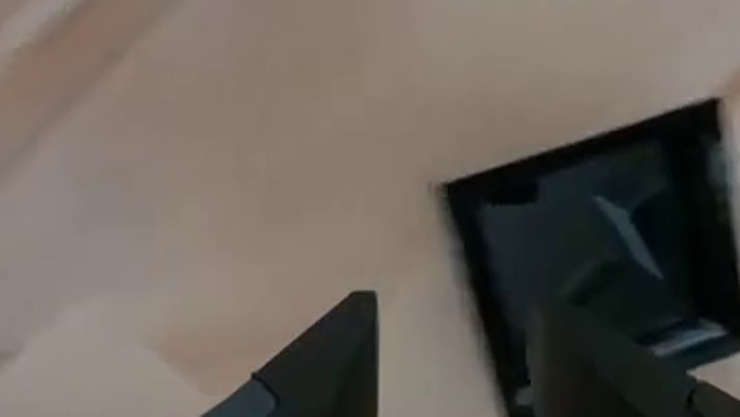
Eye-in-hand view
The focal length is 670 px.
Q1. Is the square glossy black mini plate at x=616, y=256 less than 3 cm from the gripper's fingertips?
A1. No

